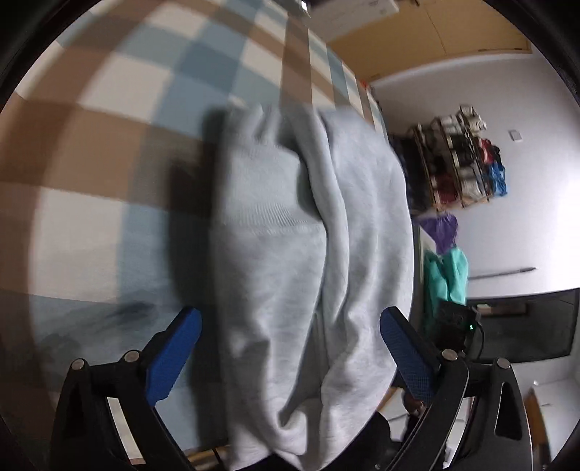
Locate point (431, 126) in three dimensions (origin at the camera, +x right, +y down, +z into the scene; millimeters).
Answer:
(1033, -882, 1224)

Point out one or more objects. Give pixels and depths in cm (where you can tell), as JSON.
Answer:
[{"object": "shoe rack", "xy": [457, 159], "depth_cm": 112.9}, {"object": "green garment", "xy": [446, 275], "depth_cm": 38.6}, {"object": "grey sweatshirt", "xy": [312, 254]}]

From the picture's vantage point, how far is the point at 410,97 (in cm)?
156.0

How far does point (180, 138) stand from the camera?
160 mm

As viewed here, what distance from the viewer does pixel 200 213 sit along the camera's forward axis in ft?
0.561

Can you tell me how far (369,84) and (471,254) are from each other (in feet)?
6.442

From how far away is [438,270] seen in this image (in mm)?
404

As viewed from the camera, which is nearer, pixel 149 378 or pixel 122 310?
pixel 149 378

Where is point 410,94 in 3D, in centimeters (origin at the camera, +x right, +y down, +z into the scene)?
(116.6, -147.1, 155.5)

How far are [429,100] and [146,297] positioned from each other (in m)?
2.353

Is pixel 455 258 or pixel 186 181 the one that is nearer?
pixel 186 181

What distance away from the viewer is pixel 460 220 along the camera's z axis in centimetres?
129.8

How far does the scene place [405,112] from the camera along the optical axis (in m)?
1.617

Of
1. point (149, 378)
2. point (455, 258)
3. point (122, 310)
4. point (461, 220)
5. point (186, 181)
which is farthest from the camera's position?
point (461, 220)

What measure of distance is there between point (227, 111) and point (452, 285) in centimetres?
48.6

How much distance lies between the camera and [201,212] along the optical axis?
0.172 metres

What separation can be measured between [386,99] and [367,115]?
1.795m

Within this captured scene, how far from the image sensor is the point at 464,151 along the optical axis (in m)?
1.080
